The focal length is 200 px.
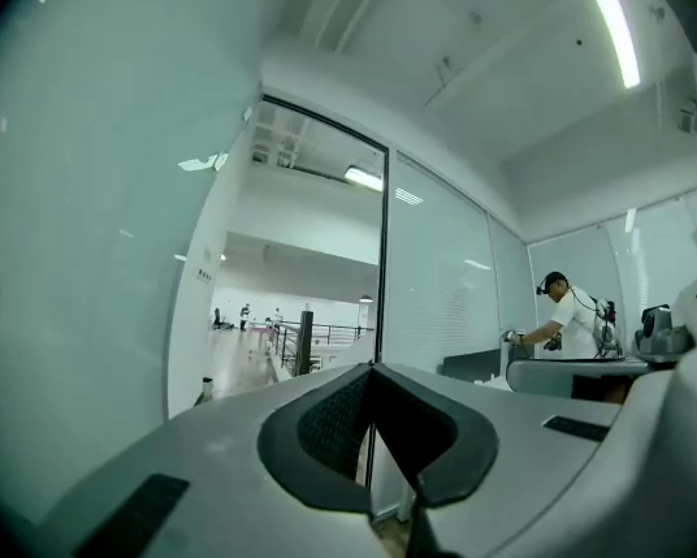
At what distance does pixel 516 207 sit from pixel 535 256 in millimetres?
794

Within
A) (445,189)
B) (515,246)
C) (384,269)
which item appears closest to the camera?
(384,269)

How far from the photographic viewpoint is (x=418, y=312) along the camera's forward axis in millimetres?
1048

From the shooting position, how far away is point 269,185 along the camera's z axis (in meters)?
2.592

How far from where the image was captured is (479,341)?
1.276 metres

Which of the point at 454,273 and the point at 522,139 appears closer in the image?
the point at 454,273

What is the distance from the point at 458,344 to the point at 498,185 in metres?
2.237

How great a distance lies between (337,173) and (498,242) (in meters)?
2.451

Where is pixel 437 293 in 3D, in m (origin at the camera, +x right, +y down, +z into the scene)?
(0.551, 0.093, 1.143)

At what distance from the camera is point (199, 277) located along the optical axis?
5.468 ft

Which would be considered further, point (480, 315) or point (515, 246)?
point (515, 246)

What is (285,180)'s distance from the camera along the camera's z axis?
8.834 ft

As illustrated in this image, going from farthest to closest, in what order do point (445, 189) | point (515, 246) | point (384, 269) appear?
point (515, 246) > point (445, 189) > point (384, 269)

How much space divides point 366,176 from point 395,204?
4.762ft

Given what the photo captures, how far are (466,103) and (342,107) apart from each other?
5.951 feet

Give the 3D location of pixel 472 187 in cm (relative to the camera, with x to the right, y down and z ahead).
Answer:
(120.5, -88.9, 158.2)

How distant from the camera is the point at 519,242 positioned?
2004mm

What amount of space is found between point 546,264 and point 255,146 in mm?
4258

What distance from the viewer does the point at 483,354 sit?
1180mm

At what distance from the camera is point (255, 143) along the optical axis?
216.6 cm

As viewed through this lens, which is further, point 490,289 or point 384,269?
point 490,289

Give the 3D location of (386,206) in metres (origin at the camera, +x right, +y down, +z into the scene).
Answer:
(0.217, -0.420, 1.066)

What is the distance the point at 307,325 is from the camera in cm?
241.3
